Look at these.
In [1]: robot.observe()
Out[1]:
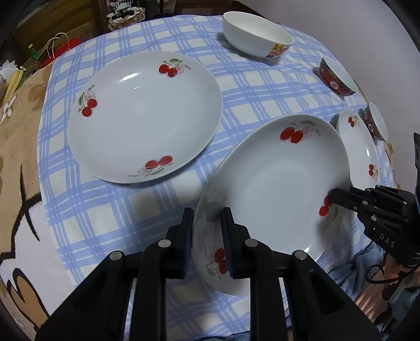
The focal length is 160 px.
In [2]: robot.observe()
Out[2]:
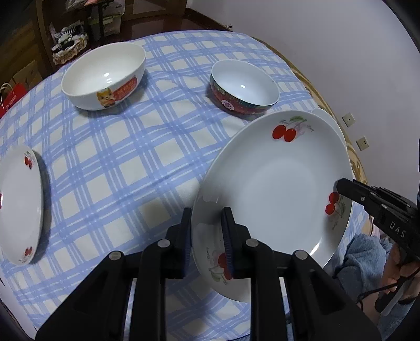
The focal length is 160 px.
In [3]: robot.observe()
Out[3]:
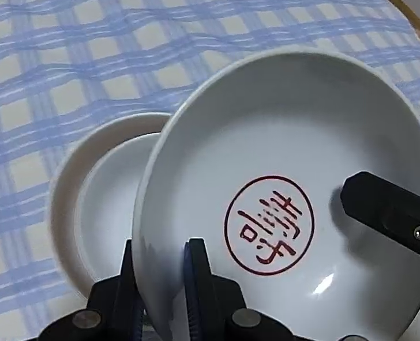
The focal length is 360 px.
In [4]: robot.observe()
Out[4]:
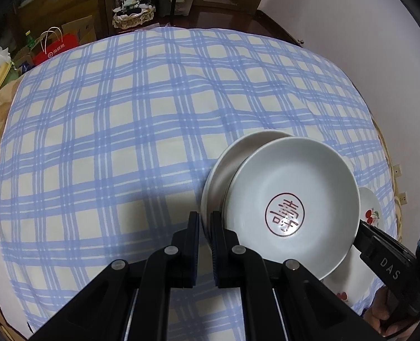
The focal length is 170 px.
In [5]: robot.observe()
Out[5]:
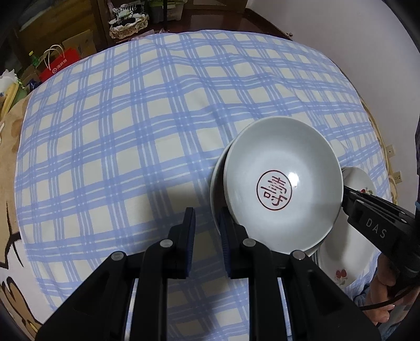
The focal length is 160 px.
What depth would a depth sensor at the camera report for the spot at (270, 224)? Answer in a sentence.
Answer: From the viewpoint of this photo, the spot at (270, 224) is 148 mm away.
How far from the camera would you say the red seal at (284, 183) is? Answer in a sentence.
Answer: The range from the camera to the red seal at (284, 183) is 159 mm.
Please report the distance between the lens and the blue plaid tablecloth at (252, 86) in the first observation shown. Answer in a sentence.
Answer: The blue plaid tablecloth at (252, 86) in the first observation shown has a depth from the camera of 207 mm.
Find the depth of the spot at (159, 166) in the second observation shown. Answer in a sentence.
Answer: The spot at (159, 166) in the second observation shown has a depth from the camera of 188 mm.
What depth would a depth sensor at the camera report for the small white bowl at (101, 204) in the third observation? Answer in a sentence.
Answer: From where the picture was taken, the small white bowl at (101, 204) in the third observation is about 205 mm away.
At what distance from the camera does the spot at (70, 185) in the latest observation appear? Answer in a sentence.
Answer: The distance between the lens and the spot at (70, 185) in the latest observation is 147 mm.
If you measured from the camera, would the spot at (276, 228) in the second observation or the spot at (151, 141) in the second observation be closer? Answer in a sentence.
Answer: Of the spot at (276, 228) in the second observation and the spot at (151, 141) in the second observation, the camera is closer to the spot at (276, 228) in the second observation.
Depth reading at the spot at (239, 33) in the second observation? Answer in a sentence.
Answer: Seen from the camera, the spot at (239, 33) in the second observation lies at a depth of 367 mm.
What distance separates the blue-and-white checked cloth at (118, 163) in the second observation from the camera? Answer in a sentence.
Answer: The blue-and-white checked cloth at (118, 163) in the second observation is at a depth of 176 mm.
